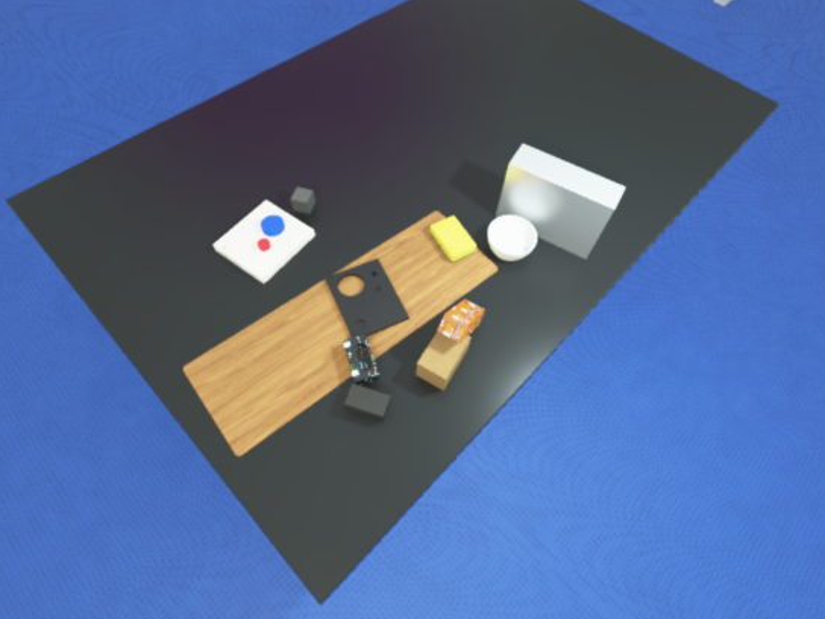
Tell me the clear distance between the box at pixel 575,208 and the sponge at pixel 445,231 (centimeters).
About 10 centimeters
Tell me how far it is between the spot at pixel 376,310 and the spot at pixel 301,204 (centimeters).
About 32 centimeters
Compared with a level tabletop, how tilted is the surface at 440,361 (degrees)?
About 0°
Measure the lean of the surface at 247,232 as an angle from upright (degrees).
About 90°
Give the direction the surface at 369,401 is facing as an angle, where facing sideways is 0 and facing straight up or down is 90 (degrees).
About 89°
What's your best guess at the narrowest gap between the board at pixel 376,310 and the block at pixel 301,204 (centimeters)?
About 19 centimeters
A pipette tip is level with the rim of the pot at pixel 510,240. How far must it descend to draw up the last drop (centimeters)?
About 4 centimeters
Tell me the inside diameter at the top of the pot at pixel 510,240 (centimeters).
About 10 centimeters
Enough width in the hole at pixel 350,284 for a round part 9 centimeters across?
No
